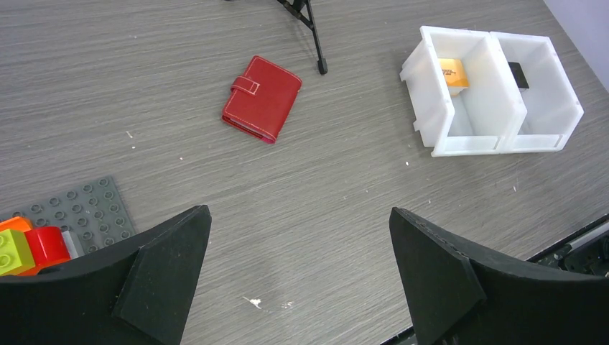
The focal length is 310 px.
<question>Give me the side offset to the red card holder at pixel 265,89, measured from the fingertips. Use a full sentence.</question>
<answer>Lining my fingers up with the red card holder at pixel 265,89 takes a sideways move of 1.9 inches to the left.</answer>
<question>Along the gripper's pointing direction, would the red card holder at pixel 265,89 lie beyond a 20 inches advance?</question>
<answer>no</answer>
